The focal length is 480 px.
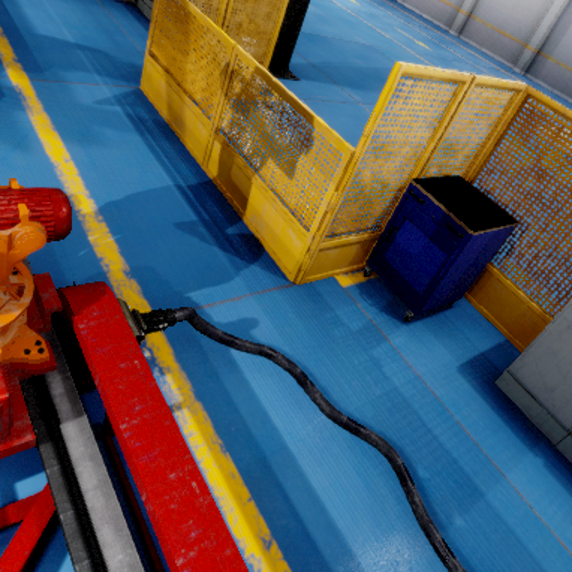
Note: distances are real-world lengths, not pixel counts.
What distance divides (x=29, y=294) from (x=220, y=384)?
1463 millimetres

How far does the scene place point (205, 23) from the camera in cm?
501

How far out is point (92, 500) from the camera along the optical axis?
8.18 ft

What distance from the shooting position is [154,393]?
273cm

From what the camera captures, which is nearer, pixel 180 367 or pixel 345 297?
pixel 180 367

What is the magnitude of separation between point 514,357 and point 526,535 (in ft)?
6.17

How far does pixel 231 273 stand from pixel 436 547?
104 inches

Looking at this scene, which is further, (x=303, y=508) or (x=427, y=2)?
(x=427, y=2)

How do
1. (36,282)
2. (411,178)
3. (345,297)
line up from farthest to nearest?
(345,297)
(411,178)
(36,282)

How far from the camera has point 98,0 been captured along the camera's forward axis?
8.61 metres

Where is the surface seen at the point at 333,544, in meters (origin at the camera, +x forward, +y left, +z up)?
(3.10, -0.30, -1.55)

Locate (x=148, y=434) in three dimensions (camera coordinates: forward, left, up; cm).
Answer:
(256, 68, -73)

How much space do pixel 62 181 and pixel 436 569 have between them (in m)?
4.43

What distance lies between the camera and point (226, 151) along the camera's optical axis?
515 cm

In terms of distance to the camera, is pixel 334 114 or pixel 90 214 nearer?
pixel 90 214

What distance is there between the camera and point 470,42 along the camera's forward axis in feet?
67.7

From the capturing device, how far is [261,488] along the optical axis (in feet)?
10.5

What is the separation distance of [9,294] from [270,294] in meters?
2.10

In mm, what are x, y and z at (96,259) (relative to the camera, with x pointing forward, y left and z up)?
(4108, 1569, 244)

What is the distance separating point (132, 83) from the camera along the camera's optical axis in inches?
262

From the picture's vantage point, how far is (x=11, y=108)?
5.26 metres

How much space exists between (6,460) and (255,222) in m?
2.96

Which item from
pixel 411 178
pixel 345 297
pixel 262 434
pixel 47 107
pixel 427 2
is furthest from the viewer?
pixel 427 2
